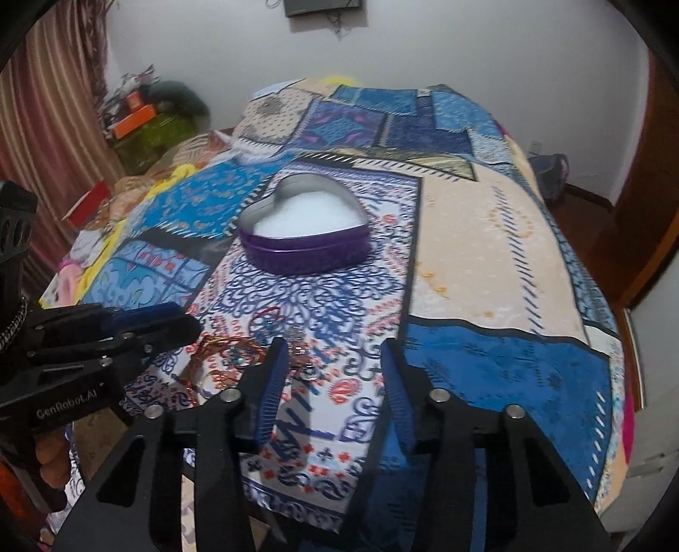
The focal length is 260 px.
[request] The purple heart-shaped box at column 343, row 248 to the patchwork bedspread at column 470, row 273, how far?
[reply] Approximately 10.3 centimeters.
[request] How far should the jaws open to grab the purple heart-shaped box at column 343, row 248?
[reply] Approximately 9.6 centimeters.
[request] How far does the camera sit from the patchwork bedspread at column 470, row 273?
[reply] Approximately 18.7 centimeters.
